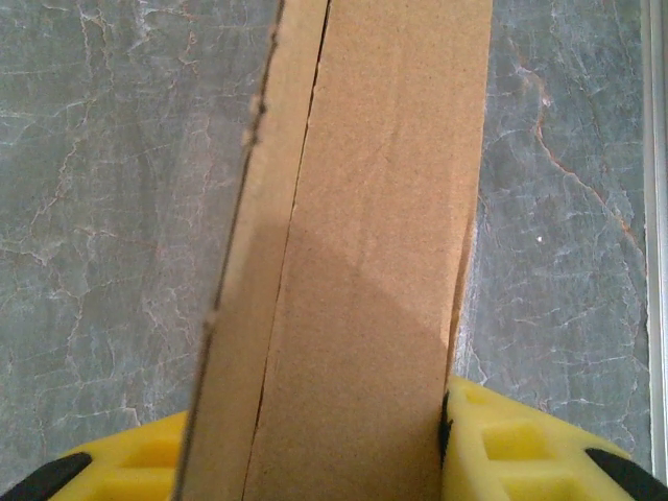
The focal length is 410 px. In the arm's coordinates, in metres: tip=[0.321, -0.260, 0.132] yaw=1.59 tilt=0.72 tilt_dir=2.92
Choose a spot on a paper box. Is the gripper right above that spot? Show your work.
Paper box: pixel (365, 261)
Going straight down, the gripper lands at: (334, 403)
Gap right in the image ≈ 0.002 m
Gap up in the image ≈ 0.027 m
Image right, in the arm's axes = (cos(yaw), sin(yaw)) = (cos(1.59), sin(1.59)) = (-0.019, 1.000)
Image up, in the arm's axes = (-sin(yaw), cos(yaw)) = (-1.000, -0.019)
Move = gap right · image right + gap up · image up = 0.002 · (-0.019, 1.000) + 0.027 · (-1.000, -0.019) = (-0.027, 0.001) m
New position = tip + move = (0.321, -0.260) + (-0.027, 0.001) = (0.294, -0.259) m
Length of the move = √((-0.027)² + 0.001²) = 0.027 m
Lined up (within 0.02 m)? 0.027 ≥ 0.02, so no
